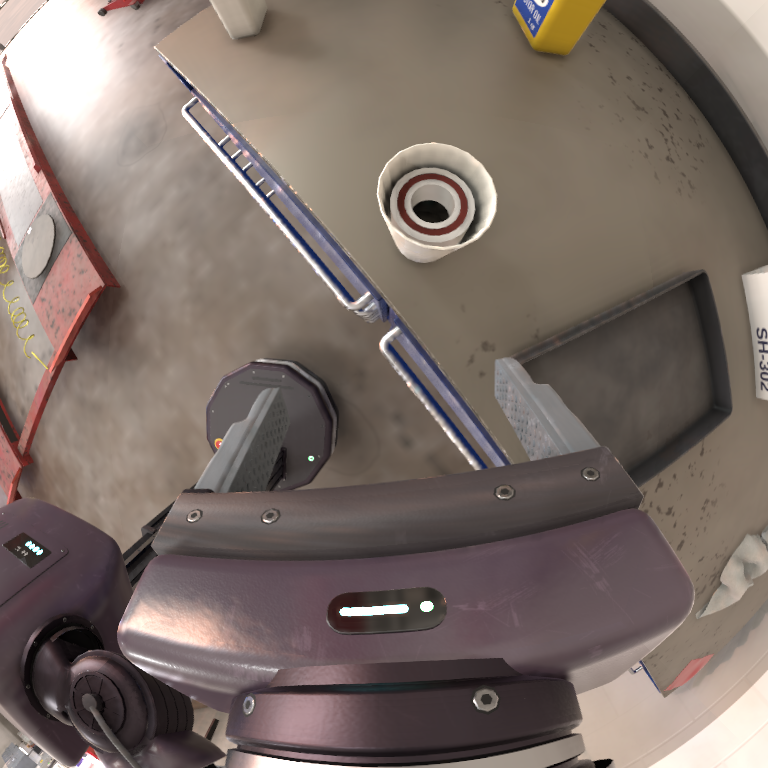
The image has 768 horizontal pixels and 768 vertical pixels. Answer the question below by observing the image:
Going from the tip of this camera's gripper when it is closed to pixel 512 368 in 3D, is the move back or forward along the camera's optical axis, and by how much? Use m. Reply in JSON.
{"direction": "back", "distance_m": 0.020}

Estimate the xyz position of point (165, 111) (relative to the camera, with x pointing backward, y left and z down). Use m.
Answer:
(-1.276, 1.230, -1.533)

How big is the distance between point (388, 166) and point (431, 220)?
0.379 ft

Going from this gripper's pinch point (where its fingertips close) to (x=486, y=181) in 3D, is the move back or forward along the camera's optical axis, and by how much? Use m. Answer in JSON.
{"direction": "forward", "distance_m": 0.052}

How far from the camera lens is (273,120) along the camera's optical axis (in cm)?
30.2

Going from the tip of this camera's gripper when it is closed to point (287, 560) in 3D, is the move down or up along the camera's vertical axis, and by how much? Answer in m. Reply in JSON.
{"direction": "down", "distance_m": 0.031}

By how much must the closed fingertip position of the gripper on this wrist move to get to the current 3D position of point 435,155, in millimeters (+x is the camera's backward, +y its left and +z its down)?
(-57, -36, -173)

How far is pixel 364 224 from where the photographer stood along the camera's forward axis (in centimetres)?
32.1

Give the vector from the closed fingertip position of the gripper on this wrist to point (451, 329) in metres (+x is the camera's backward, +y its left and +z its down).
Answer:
(-0.171, -0.063, -0.057)

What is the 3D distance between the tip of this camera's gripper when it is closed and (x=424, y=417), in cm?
135.1

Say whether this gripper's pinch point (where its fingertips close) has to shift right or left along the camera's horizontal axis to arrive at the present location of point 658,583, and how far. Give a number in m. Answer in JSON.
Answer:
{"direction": "right", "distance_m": 0.043}

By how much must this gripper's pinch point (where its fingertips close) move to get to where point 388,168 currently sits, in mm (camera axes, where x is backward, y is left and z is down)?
(-50, -1, -154)

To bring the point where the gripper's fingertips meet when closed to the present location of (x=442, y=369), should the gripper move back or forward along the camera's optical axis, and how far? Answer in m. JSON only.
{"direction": "forward", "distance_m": 0.177}

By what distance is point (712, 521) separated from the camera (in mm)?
369

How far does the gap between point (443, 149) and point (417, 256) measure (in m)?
0.093

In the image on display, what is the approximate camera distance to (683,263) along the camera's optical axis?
0.317m

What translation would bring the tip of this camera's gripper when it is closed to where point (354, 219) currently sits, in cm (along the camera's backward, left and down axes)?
(-15.6, 3.2, -16.6)

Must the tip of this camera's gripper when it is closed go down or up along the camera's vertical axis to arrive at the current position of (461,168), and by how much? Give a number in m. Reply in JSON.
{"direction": "up", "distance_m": 0.167}

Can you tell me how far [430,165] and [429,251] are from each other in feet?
0.250

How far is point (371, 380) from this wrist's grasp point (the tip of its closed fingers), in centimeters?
131.4
